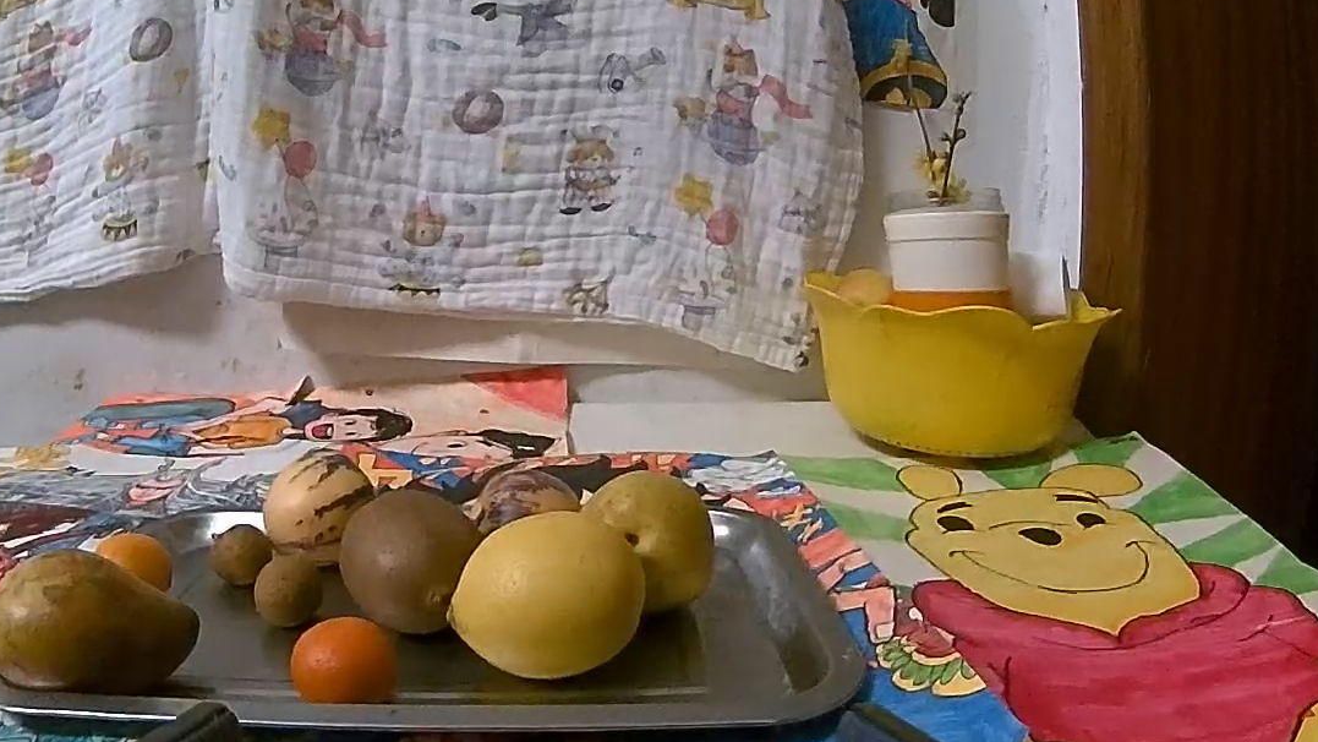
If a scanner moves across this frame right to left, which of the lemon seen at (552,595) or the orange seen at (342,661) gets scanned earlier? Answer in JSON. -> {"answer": "the lemon"}
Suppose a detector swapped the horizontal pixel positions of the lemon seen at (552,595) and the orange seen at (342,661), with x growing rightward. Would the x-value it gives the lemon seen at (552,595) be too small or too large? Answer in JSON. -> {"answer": "too small"}
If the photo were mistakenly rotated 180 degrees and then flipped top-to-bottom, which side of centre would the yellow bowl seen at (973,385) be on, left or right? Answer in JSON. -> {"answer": "left"}
